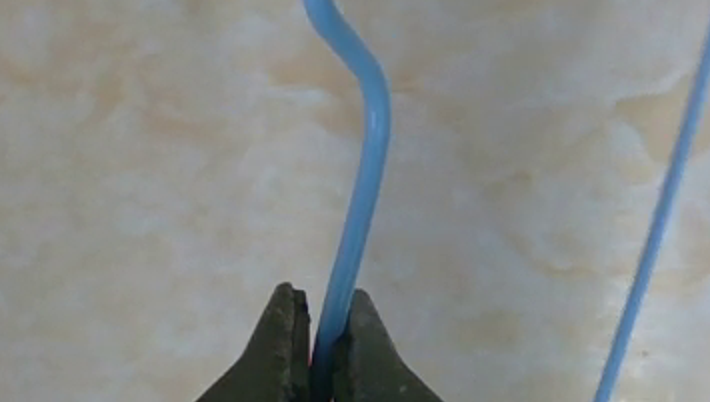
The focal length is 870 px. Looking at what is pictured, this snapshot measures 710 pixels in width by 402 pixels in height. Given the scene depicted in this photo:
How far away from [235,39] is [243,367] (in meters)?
0.235

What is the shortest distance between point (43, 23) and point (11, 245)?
9.5 centimetres

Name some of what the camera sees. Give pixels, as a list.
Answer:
- light blue hanger (375, 119)

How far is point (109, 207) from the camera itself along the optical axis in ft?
1.140

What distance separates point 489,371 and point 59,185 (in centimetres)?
18.7

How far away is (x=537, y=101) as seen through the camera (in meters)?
0.300

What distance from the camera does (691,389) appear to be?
0.304 meters

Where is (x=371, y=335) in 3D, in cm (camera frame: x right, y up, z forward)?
(0.2, -1.8, 11.9)

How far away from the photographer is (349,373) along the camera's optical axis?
0.102m

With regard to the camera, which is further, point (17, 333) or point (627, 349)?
point (17, 333)

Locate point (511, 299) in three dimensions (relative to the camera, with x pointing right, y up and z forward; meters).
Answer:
(0.056, -0.035, 0.314)

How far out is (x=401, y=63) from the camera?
309mm

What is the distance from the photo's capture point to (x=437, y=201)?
1.032 feet

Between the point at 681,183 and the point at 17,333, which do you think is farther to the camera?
the point at 17,333

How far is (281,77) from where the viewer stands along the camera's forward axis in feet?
1.054

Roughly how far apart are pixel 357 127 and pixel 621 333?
11.9 centimetres

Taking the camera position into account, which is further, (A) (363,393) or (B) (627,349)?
(B) (627,349)

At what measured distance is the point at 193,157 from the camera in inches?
13.19
